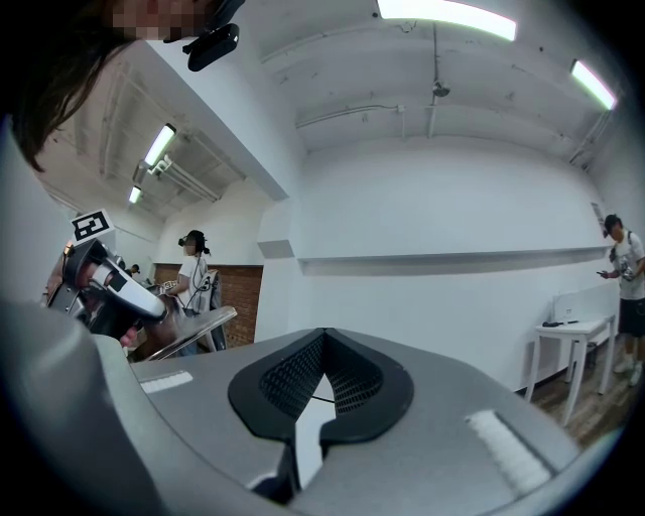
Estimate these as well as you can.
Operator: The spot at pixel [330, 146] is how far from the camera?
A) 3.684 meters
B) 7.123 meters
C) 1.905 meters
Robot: C) 1.905 meters
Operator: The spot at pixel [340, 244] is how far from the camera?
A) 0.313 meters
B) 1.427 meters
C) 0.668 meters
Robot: B) 1.427 meters
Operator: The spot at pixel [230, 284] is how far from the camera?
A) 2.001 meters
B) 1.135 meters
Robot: A) 2.001 meters
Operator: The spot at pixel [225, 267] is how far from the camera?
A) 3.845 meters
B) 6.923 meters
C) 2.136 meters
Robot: C) 2.136 meters
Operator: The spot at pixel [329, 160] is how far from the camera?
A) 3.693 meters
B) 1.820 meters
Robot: B) 1.820 meters
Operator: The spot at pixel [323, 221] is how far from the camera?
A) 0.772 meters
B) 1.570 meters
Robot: B) 1.570 meters
